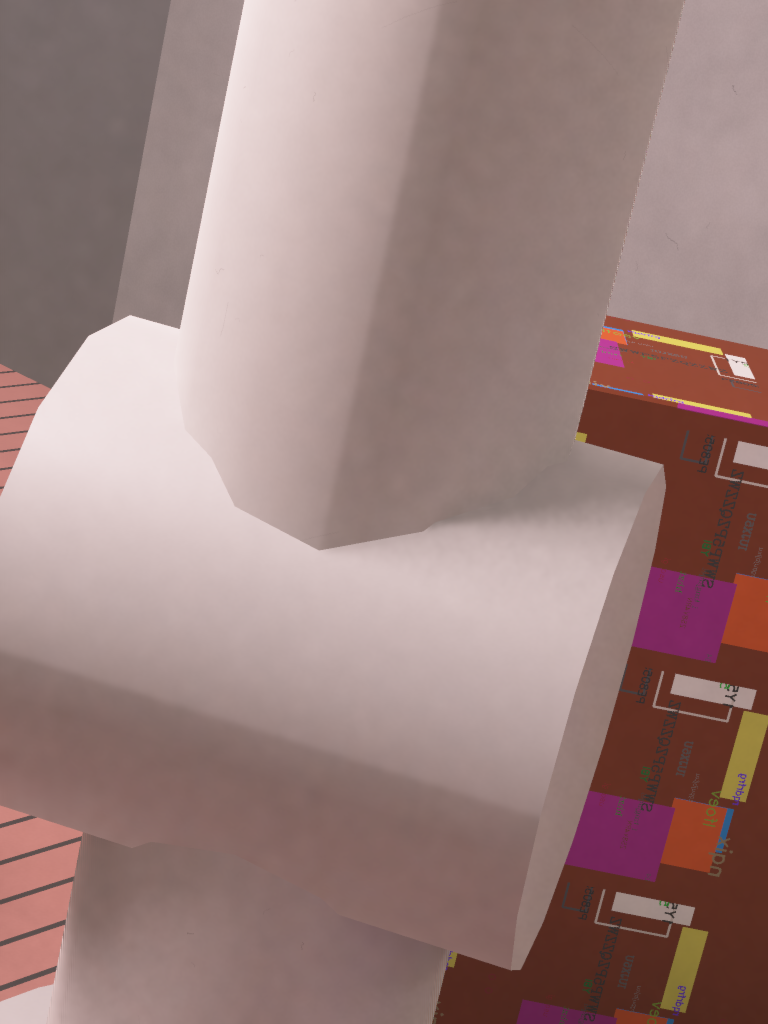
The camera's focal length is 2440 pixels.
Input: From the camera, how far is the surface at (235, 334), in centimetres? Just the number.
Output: 36.8
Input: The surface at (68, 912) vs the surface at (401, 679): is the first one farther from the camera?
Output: Yes.
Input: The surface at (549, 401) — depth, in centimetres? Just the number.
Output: 37.1
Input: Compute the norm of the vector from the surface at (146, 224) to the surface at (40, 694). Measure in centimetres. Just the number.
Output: 89.0
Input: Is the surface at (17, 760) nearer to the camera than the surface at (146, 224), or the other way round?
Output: surface at (17, 760)
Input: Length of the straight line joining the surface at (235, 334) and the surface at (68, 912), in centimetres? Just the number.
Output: 11.5
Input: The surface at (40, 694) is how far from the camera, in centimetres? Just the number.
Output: 37.5
